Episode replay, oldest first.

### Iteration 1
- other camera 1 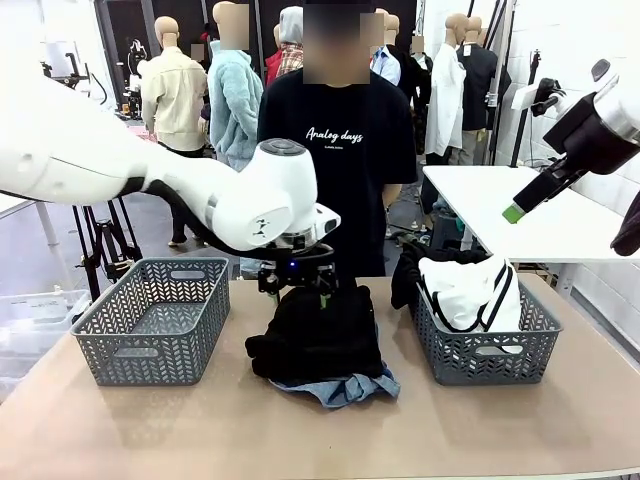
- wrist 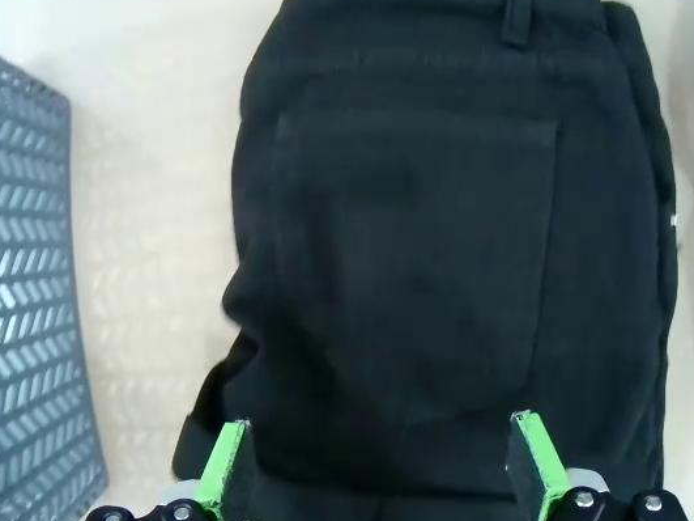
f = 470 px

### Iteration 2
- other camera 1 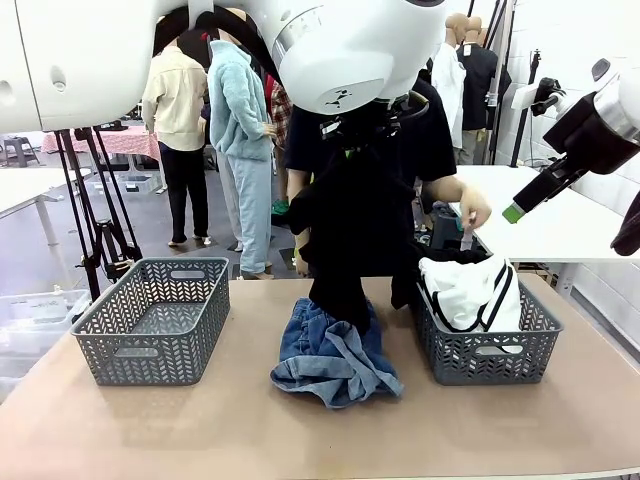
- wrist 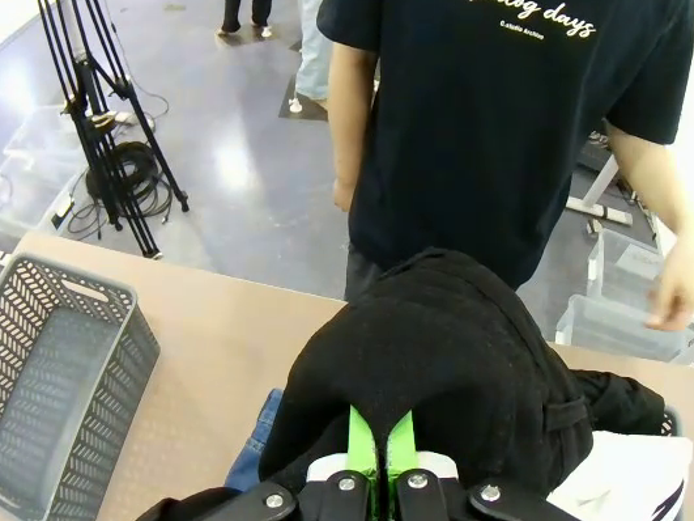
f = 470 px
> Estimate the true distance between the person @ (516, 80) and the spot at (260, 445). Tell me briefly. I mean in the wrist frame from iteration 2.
Just about 501 millimeters.
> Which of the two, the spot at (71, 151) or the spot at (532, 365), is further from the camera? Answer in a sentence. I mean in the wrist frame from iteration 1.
I'd go with the spot at (71, 151).
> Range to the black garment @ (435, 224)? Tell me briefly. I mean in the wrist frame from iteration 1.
Close to 194 millimeters.
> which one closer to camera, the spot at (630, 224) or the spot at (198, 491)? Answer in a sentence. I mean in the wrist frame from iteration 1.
The spot at (198, 491) is nearer the lens.
